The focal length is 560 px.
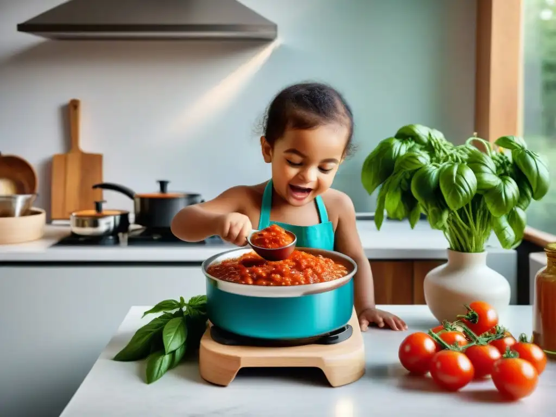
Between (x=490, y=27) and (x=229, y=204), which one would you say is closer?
(x=229, y=204)

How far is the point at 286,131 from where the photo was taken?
3.72ft

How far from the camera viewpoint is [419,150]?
3.81ft

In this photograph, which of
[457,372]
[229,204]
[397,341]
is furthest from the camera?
[229,204]

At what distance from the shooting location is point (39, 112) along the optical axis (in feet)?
8.63

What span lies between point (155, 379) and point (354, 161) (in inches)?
74.9

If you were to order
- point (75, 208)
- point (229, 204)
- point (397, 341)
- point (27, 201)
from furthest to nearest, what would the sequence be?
point (75, 208), point (27, 201), point (229, 204), point (397, 341)

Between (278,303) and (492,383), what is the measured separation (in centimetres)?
37

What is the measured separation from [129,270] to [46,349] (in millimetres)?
425

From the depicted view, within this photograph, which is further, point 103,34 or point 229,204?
point 103,34

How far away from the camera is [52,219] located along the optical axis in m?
2.60

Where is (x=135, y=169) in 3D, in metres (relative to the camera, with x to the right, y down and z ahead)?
(-0.67, -0.18, 2.66)

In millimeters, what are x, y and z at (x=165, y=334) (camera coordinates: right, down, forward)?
(-191, 214, 957)

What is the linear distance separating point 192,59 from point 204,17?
39 cm

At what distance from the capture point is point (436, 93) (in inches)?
104

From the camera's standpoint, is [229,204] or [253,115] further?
[253,115]

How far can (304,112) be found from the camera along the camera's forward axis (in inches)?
44.5

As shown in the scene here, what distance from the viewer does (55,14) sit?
7.38 feet

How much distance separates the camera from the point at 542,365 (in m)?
0.90

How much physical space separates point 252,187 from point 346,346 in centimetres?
57

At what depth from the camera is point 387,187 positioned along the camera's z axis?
117 cm

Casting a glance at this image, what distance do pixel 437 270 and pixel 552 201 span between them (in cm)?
111

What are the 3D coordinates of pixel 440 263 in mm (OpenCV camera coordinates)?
(580, 197, 2008)
